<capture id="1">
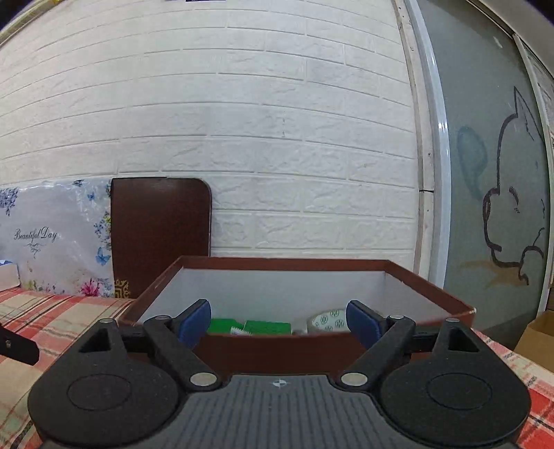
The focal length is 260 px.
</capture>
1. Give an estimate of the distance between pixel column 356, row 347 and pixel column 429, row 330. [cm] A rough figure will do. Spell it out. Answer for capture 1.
Eight centimetres
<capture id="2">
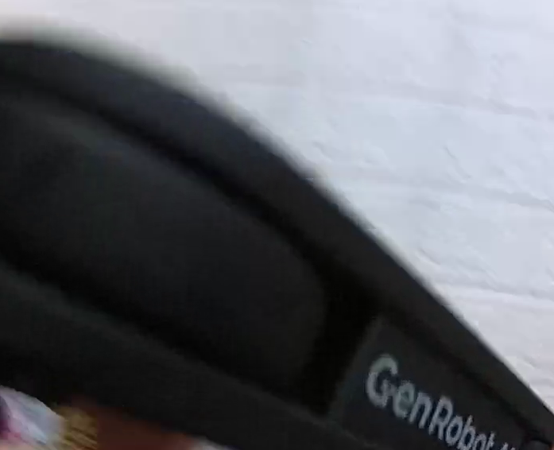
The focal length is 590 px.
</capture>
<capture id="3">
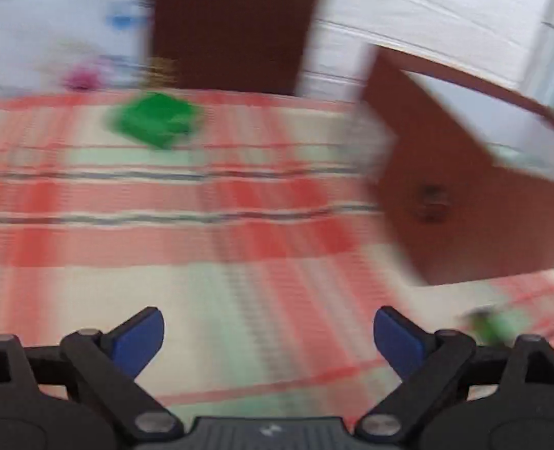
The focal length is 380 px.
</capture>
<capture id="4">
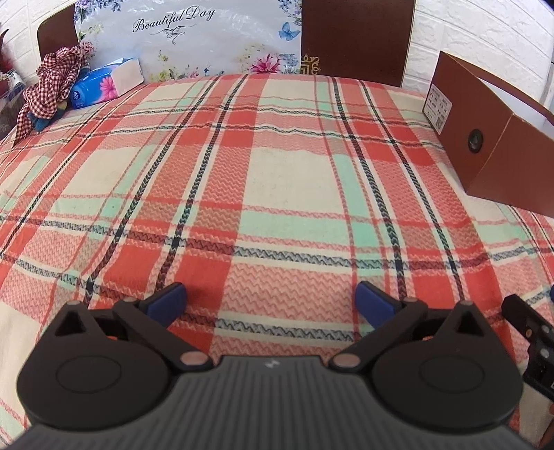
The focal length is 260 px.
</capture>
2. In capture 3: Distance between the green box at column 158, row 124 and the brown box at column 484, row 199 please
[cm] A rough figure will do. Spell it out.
Twenty-five centimetres
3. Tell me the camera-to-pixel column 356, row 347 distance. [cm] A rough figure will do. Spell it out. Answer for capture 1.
Sixteen centimetres
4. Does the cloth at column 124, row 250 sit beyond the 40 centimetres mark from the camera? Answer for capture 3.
No
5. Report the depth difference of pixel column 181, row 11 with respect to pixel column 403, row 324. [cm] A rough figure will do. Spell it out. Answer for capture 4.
Twenty-six centimetres
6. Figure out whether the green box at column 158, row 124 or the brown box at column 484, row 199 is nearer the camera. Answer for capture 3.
The brown box
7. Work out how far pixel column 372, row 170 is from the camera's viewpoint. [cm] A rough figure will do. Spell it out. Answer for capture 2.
Forty-seven centimetres
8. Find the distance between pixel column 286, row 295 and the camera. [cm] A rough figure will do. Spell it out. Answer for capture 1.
Thirty-three centimetres
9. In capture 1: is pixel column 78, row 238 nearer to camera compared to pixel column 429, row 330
No
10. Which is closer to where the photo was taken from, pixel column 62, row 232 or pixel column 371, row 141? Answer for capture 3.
Pixel column 62, row 232
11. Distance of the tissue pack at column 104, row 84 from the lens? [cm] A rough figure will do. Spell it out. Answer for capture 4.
Thirty-five centimetres
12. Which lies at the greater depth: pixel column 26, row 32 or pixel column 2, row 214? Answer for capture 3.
Pixel column 26, row 32
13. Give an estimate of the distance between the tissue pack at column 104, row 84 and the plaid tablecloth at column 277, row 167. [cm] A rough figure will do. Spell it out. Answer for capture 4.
Thirty-nine centimetres
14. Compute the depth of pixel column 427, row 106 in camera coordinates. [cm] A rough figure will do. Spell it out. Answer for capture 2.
Forty-seven centimetres
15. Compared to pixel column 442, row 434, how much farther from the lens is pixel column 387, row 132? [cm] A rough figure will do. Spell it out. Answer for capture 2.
Forty-one centimetres
